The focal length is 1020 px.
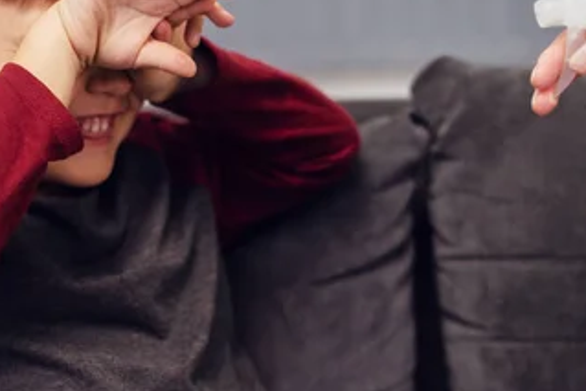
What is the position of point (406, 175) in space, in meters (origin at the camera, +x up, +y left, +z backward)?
(0.02, -0.12, -1.06)

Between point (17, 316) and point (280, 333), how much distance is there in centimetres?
27

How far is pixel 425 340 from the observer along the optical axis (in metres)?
1.09

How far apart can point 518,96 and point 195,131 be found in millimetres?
329

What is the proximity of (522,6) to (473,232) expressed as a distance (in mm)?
837

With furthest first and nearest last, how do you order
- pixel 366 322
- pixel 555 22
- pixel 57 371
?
pixel 366 322 > pixel 57 371 > pixel 555 22

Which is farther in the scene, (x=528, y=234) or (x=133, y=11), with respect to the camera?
(x=528, y=234)

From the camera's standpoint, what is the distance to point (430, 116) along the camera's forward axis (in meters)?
1.07

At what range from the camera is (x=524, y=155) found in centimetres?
99

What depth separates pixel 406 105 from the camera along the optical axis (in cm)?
117

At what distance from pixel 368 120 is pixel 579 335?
1.15ft

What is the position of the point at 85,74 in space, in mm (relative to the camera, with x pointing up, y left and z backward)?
(100, 171, -842)

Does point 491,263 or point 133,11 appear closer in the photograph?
point 133,11

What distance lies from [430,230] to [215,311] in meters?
0.26

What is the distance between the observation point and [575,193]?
0.96m

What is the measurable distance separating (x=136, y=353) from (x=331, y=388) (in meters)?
0.23

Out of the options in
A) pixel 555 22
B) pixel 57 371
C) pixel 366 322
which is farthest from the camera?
pixel 366 322

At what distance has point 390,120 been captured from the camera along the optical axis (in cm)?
109

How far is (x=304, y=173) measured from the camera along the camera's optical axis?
1008 mm

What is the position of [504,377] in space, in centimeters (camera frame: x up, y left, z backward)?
(-17, -20, -97)

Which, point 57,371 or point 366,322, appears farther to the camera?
point 366,322

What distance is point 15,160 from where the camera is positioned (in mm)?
750

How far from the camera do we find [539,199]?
976mm
